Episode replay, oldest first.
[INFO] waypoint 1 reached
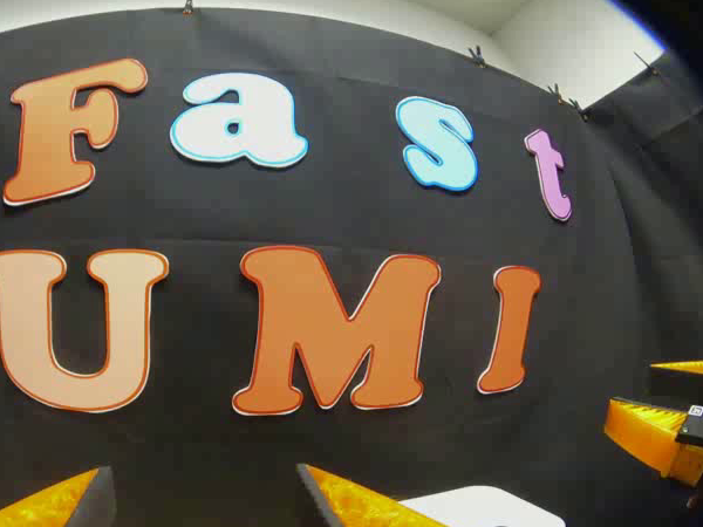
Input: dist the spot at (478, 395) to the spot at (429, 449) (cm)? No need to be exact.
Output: Around 18 cm.
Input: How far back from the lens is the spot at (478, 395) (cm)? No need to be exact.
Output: Around 80 cm.
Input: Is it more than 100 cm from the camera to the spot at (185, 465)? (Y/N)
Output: N.
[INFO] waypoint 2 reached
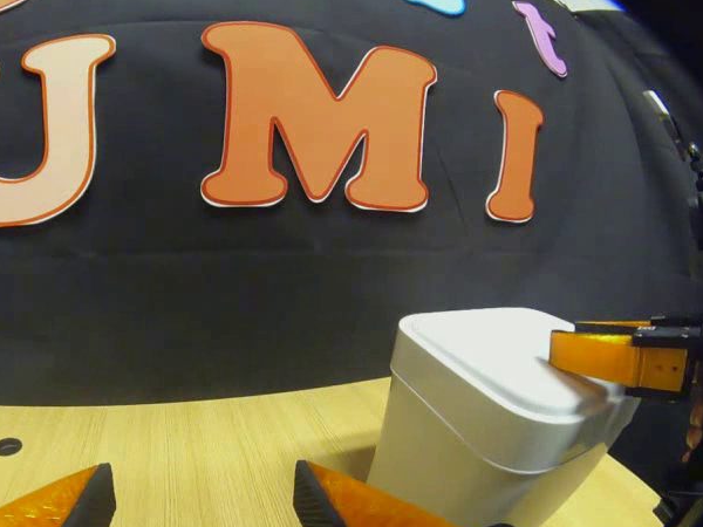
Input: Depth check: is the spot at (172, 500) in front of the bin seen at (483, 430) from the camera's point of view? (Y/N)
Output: N.
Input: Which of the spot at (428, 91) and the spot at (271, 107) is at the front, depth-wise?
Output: The spot at (271, 107).
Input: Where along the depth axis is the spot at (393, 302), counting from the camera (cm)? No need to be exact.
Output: Around 69 cm.
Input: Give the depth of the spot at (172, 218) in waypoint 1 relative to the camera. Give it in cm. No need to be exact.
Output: Around 57 cm.
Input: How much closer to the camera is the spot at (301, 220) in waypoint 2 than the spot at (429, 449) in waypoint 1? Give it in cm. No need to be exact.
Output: 17 cm.
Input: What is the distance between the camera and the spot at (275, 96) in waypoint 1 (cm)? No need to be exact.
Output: Around 68 cm.
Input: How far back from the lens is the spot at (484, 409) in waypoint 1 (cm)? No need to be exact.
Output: Around 81 cm.
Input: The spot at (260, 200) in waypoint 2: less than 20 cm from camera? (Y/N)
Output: N.
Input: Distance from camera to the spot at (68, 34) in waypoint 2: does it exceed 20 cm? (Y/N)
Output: Y.
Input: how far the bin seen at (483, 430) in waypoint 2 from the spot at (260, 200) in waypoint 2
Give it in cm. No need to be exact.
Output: Around 44 cm.
